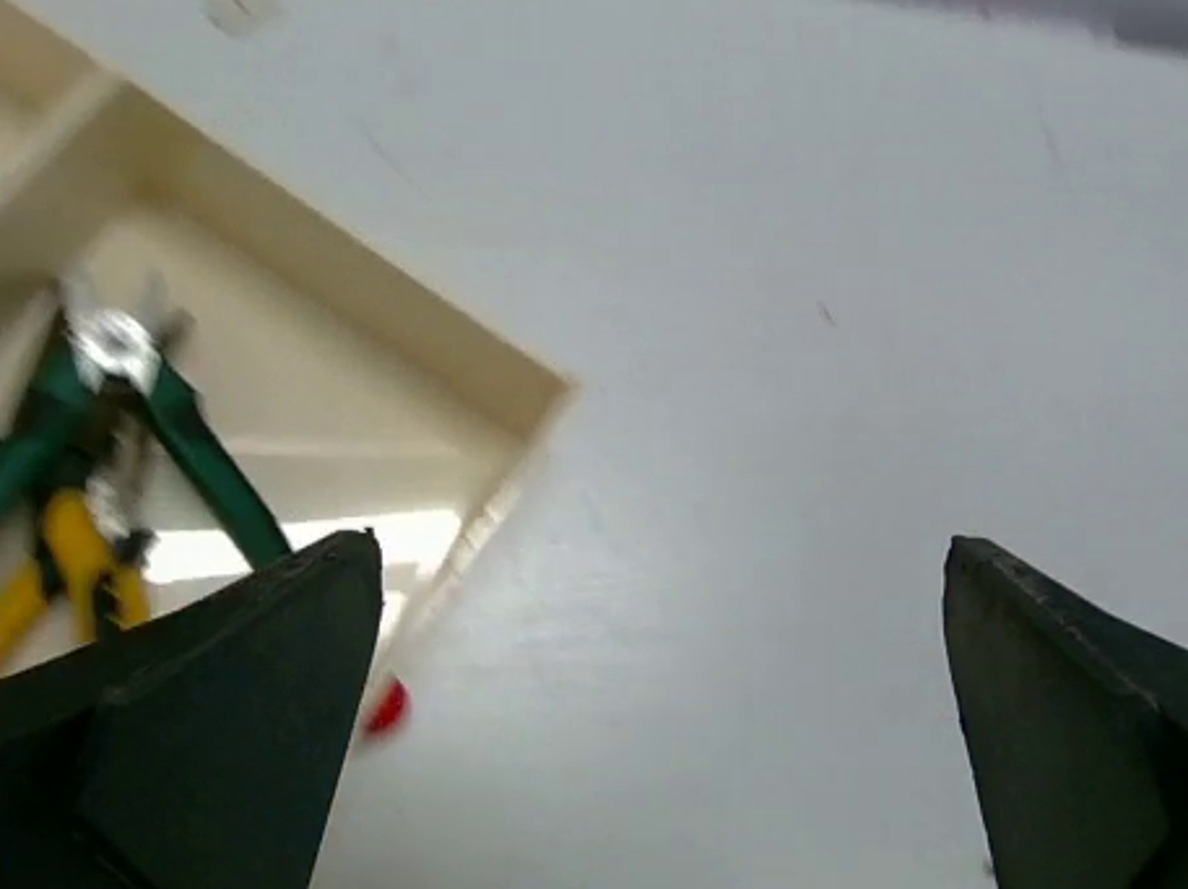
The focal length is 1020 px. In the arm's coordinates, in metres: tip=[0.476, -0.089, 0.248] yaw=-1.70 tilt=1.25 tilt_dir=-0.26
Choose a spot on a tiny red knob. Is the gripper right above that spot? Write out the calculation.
Tiny red knob: pixel (383, 708)
Going straight down, the gripper lands at: (443, 699)
Offset right in the picture: about -0.022 m
Offset up in the picture: about -0.007 m
Picture right, in the arm's axes = (cos(yaw), sin(yaw)) = (cos(-1.70), sin(-1.70)) = (-0.129, -0.992)
Picture up, in the arm's axes = (-sin(yaw), cos(yaw)) = (0.992, -0.129)
Move = offset right * picture right + offset up * picture up = -0.022 * (-0.129, -0.992) + (-0.007) * (0.992, -0.129) = (-0.004, 0.023) m
Goal = tip + move = (0.476, -0.089) + (-0.004, 0.023) = (0.472, -0.066) m
Length of the move = sqrt((-0.004)^2 + 0.023^2) = 0.023 m
Lined up (within 0.02 m)? 0.023 >= 0.02, so no
